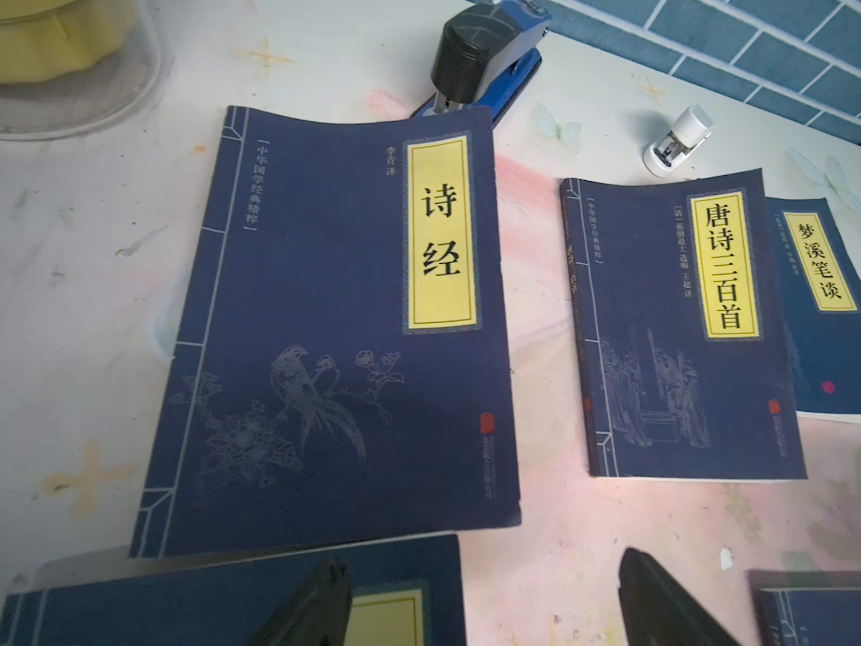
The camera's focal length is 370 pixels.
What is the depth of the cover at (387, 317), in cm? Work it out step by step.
Physical span ≈ 12.5 cm
Edge pixels: (178, 333), (504, 309)
Span in the image = sqrt((504 - 178)^2 + (333 - 309)^2) = 327 px
Distance = focal length * physical span / span in the image = 370 * 12.5 / 327 = 14.1 cm
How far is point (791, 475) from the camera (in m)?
0.202
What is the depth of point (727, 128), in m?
0.363
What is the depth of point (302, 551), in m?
0.130
